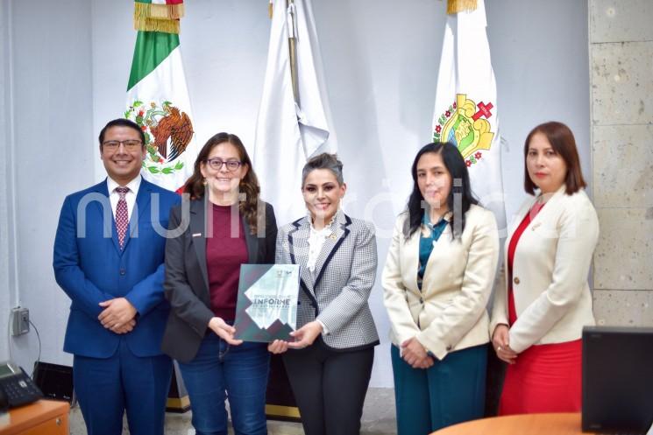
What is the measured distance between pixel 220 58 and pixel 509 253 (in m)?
2.40

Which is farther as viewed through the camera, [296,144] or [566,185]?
[296,144]

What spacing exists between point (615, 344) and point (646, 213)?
63.1 inches

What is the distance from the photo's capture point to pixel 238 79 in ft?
13.8

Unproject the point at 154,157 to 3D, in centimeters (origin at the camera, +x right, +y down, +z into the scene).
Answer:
(-98, -34, 381)

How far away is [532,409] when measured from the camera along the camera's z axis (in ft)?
7.99

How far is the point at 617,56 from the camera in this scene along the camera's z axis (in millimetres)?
3002

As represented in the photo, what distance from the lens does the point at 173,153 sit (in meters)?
3.81

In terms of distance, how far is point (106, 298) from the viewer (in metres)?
2.84

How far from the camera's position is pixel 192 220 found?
2.77 metres

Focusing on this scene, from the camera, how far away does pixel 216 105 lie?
4242mm

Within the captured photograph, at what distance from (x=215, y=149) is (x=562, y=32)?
6.83ft

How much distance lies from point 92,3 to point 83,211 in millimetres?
2053

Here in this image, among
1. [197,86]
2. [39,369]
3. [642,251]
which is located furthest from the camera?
[197,86]

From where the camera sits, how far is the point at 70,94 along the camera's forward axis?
415cm

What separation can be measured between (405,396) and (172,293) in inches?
40.2

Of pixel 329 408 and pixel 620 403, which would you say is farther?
pixel 329 408

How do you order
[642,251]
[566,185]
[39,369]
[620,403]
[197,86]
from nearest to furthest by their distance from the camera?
[620,403] → [566,185] → [642,251] → [39,369] → [197,86]

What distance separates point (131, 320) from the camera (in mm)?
2822

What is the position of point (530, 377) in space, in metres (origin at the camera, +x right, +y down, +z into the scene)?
(0.76, 0.59, 2.48)

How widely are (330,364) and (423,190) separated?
0.78 m

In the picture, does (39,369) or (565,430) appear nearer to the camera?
(565,430)

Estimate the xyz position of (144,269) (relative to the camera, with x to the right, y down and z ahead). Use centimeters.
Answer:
(-79, 22, 290)
